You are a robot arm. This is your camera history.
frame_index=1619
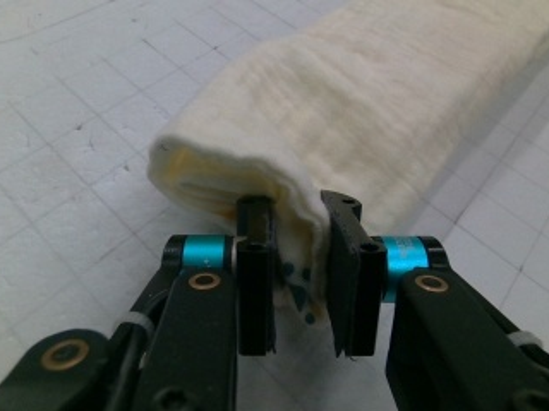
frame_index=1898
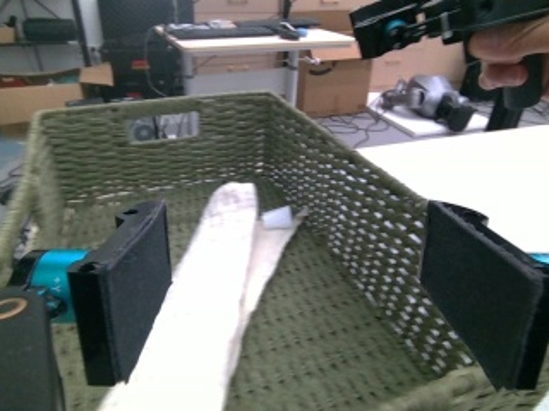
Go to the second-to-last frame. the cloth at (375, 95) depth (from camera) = 12.0 cm
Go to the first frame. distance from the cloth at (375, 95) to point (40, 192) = 11.0 cm
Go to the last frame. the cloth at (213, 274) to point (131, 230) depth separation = 22.2 cm
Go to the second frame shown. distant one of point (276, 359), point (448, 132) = point (448, 132)
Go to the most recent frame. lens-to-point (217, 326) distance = 26.6 cm
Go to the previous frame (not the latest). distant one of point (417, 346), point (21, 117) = point (21, 117)
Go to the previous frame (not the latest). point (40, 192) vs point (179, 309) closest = point (179, 309)
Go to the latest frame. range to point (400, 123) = 247.7 cm
